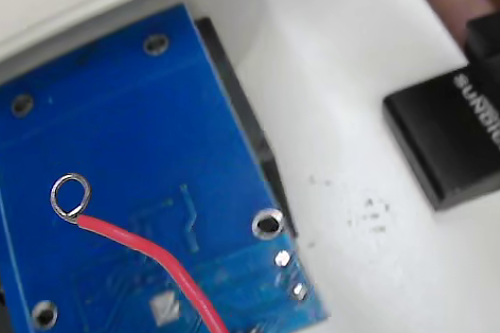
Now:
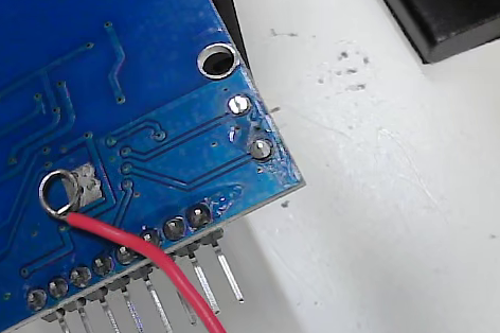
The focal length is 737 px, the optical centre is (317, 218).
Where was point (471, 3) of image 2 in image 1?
[475, 162]
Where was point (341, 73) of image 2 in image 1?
[366, 217]
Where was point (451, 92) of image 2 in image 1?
[455, 236]
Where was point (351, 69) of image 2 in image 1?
[374, 214]
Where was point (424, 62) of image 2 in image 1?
[435, 209]
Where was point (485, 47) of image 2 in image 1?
[487, 196]
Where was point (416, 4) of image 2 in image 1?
[430, 162]
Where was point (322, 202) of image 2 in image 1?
[345, 322]
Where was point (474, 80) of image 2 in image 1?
[474, 225]
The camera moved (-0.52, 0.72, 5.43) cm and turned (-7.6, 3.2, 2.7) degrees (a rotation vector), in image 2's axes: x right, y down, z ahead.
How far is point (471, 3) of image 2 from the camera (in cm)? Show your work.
In image 1: (475, 162)
Lens distortion: too large to triangulate
Depth ≈ 21.1 cm
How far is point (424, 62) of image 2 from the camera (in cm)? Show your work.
In image 1: (435, 209)
Lens distortion: too large to triangulate
Depth ≈ 22.0 cm
